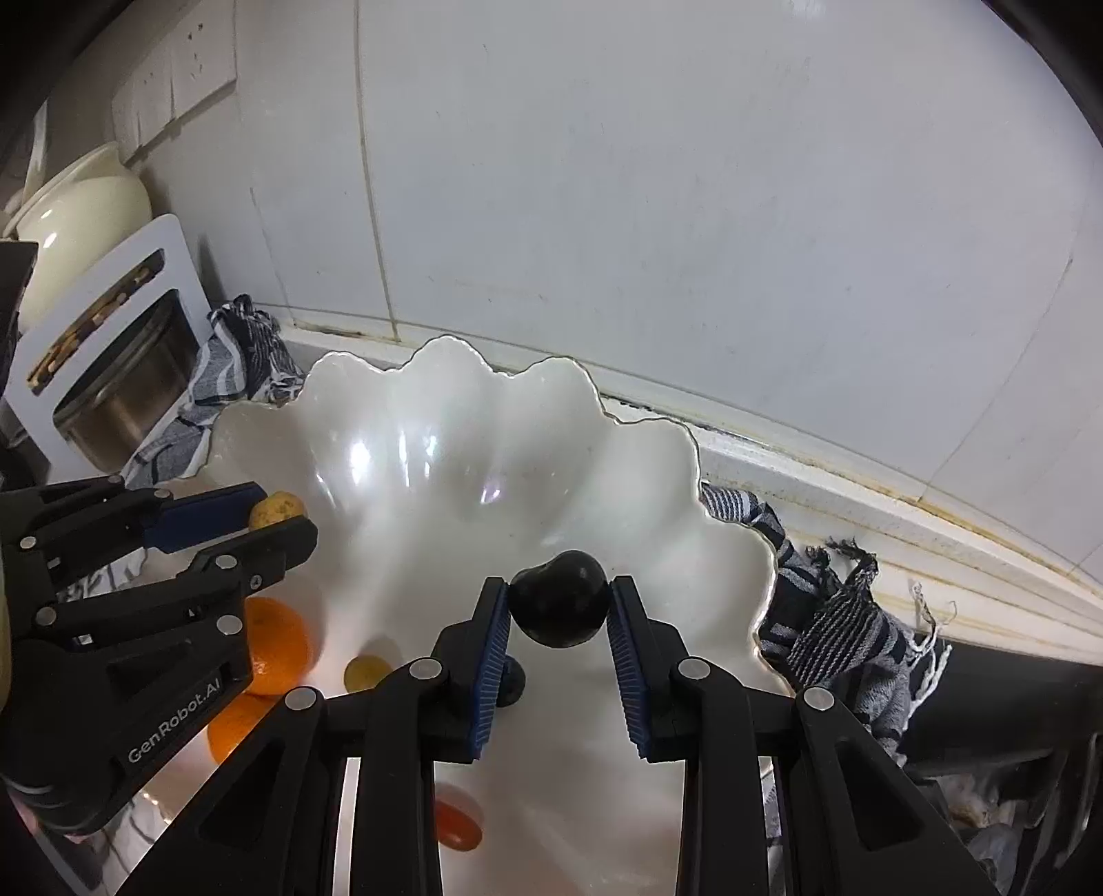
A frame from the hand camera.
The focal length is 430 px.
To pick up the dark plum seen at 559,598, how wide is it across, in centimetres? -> 2.8
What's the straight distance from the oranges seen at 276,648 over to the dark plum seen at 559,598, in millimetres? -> 121
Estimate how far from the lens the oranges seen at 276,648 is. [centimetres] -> 13.2
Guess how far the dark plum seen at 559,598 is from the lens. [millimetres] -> 110
